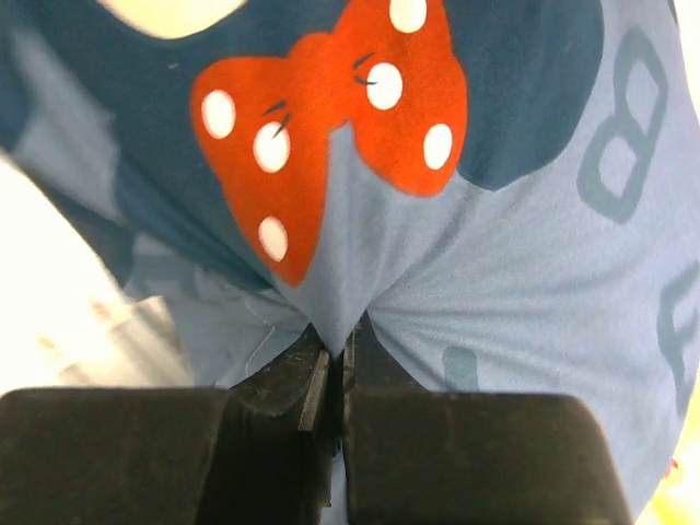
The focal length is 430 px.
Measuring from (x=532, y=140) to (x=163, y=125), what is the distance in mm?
144

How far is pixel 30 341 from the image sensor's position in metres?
0.222

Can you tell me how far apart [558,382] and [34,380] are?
0.840ft

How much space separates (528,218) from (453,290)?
4.8cm

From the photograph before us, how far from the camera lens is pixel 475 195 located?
0.164 metres

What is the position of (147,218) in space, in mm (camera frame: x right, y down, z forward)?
(-76, -15, 153)

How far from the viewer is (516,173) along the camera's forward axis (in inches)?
6.82

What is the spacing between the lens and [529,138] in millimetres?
177

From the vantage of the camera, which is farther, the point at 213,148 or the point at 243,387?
the point at 213,148

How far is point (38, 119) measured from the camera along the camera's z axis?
0.502 ft

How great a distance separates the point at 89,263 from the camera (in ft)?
0.773

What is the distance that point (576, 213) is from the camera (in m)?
0.185

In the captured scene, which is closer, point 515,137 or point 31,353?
point 515,137

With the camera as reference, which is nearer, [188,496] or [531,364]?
[188,496]

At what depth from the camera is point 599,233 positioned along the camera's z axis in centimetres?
18.9

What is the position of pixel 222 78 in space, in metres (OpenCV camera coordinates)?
(-0.049, -0.065, 0.153)

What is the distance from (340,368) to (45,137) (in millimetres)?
142

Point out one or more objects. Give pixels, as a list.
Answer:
- red polka-dot bow [328, 120]
